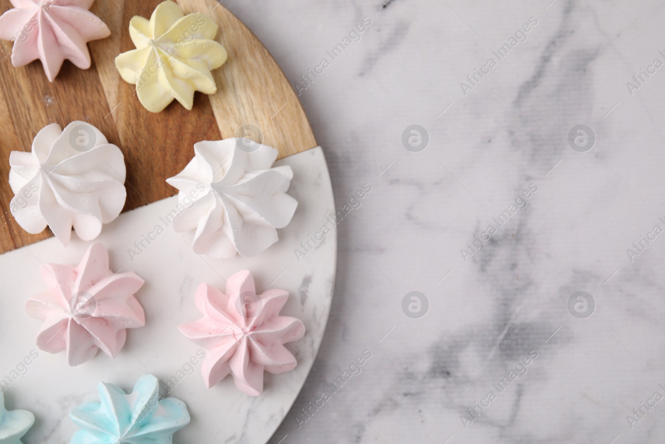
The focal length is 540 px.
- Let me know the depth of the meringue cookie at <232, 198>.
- Around 19.7 cm.
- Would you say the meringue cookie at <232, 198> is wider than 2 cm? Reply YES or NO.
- YES.
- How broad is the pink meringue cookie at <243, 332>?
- Around 4.2 cm.
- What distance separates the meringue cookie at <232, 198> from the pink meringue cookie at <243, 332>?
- Around 4.9 cm.
